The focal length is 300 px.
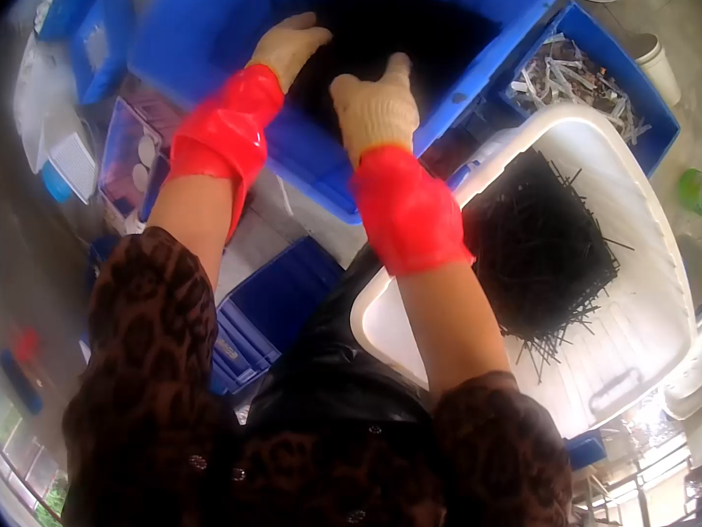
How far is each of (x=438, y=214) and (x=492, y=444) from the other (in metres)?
0.187

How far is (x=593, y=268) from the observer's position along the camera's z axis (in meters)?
0.676

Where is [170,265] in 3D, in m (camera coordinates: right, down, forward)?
(-0.129, 0.001, 0.187)

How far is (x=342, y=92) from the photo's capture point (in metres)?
0.262

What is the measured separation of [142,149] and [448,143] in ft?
4.516

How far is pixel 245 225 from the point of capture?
4.192 feet

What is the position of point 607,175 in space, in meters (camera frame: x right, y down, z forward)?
(0.433, -0.156, 0.360)

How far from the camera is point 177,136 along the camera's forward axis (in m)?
0.260

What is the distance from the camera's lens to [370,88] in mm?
258

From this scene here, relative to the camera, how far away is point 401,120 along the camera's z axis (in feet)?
0.864

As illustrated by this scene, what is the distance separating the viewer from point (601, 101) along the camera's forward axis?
0.584 m

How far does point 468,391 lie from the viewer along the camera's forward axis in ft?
0.674

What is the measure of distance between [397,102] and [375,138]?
0.054 metres

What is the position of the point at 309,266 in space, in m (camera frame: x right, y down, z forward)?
(-0.143, 0.008, 1.025)

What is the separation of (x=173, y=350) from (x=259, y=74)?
0.294 m

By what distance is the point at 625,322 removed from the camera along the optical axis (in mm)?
563

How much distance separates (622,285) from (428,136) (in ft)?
2.636
